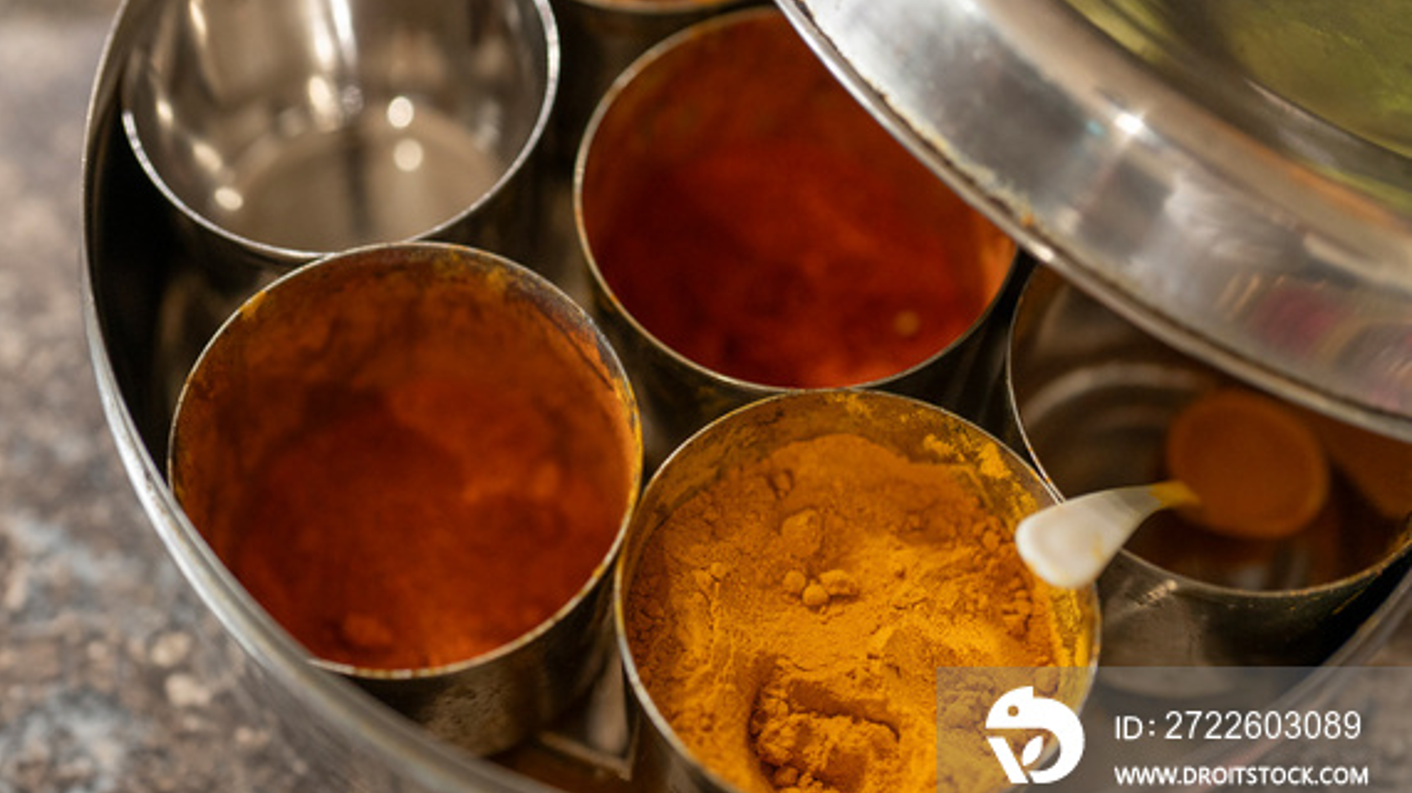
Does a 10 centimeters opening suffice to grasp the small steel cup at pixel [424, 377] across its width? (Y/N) Y.
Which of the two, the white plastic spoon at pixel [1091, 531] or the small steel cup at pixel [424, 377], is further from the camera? The small steel cup.
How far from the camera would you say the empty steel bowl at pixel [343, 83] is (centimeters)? Approx. 39.6 centimeters.
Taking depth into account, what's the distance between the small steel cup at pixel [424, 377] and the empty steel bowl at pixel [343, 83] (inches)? Approx. 2.8 inches.
